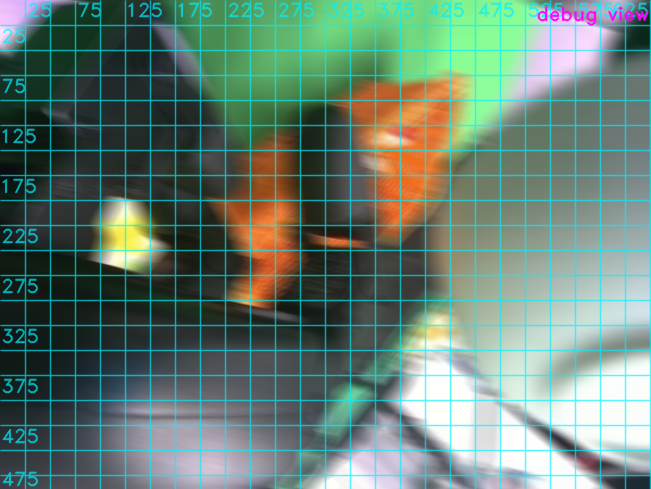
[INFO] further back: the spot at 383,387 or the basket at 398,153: The spot at 383,387.
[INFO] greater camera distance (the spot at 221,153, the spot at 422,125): The spot at 422,125.
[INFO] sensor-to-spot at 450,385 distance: 164.0 cm.
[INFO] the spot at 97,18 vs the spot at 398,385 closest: The spot at 97,18.
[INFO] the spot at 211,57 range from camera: 27.5 cm.
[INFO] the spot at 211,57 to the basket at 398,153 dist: 28.6 cm.
